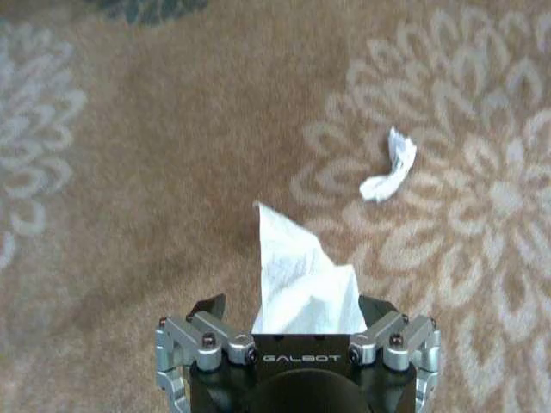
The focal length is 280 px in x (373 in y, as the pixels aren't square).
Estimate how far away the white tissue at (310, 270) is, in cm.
28.0
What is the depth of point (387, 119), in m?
0.34
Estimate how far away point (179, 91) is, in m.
0.40
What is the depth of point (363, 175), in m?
0.32
